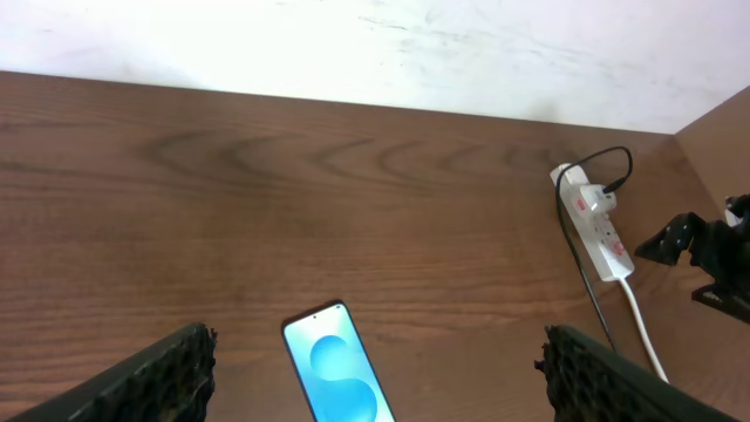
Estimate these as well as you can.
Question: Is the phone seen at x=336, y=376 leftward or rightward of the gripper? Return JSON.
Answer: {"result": "left"}

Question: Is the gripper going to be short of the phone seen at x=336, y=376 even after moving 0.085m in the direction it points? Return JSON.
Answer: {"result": true}

